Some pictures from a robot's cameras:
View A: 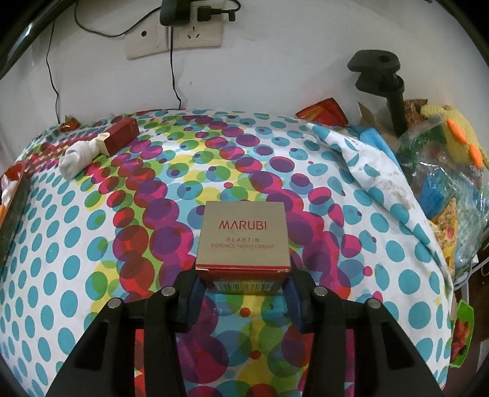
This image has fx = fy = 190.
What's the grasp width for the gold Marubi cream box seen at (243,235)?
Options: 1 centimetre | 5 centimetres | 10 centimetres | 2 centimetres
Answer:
5 centimetres
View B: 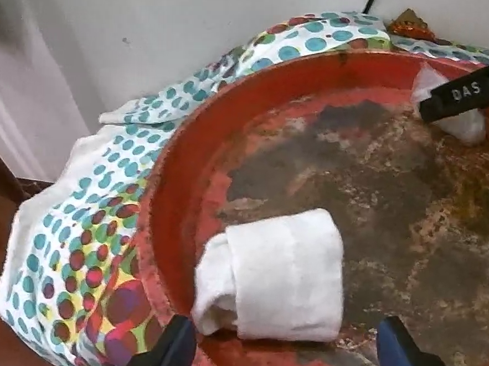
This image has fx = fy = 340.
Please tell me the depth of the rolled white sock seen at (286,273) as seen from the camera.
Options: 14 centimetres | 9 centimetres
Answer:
14 centimetres
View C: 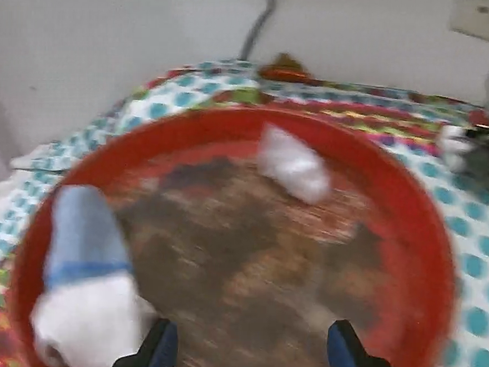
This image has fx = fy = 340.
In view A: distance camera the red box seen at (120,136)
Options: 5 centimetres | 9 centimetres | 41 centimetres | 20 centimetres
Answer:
20 centimetres
